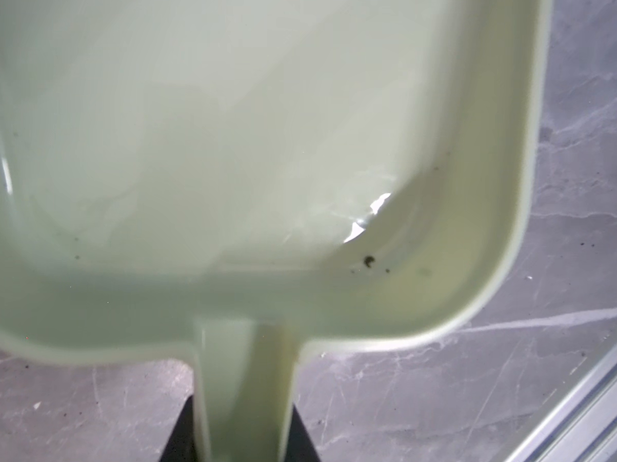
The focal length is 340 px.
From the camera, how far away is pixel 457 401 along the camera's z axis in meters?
0.201

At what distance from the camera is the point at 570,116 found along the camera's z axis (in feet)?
0.610

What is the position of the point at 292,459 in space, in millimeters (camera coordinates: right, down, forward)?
(-4, 45, 76)

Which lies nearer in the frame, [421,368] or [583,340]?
[421,368]

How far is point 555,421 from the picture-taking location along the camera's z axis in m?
0.233

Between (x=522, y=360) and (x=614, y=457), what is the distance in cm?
10.6

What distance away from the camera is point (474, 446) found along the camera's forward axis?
0.698 ft

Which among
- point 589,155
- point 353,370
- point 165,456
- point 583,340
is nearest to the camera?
point 165,456

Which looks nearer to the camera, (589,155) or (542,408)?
(589,155)

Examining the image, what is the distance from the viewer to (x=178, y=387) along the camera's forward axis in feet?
0.471

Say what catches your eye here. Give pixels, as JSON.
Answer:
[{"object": "dustpan", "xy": [211, 102]}]

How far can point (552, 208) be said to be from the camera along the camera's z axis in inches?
7.66

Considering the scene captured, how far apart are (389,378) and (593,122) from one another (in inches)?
5.86

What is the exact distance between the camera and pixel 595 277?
215mm

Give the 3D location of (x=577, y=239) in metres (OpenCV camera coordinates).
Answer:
(0.131, 0.003, 0.205)

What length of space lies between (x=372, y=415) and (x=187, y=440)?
129 millimetres

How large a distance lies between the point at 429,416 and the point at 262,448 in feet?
0.490

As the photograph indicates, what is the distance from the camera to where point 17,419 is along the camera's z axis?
0.122 metres
